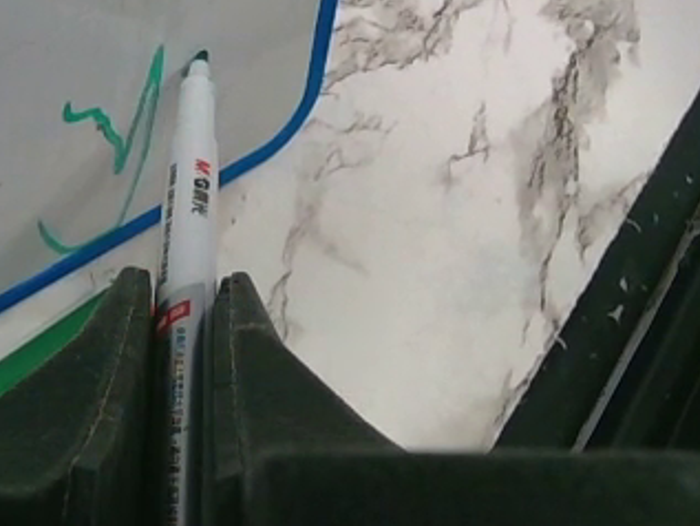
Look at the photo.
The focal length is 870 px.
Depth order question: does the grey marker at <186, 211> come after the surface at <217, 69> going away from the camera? nope
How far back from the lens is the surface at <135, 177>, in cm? 20.4 cm
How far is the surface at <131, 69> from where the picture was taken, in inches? 6.9 in
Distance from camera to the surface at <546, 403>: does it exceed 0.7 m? nope
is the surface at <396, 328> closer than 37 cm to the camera yep
